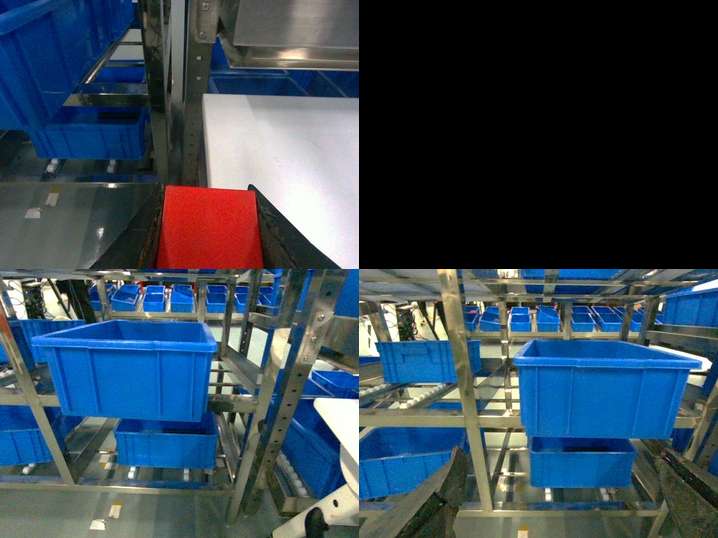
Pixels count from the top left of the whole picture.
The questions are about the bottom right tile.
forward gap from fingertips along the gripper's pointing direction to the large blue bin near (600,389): 32.1 centimeters
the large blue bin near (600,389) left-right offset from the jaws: Right: 10.0 centimeters
